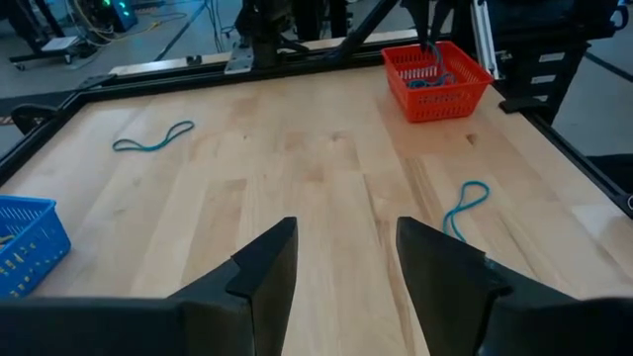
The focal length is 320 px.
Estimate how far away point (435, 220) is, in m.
0.314
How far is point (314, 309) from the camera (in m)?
0.259
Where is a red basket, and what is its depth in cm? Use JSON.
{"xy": [445, 102], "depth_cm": 41.5}
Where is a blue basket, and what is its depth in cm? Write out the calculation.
Location: (38, 247)
Endpoints: (35, 199), (35, 286)
Size in pixels = 286 - 199 = 87 px
True size ~ 8.3 cm
Depth = focal length * true size / size in pixels = 320 * 8.3 / 87 = 30.5 cm
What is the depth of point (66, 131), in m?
0.535
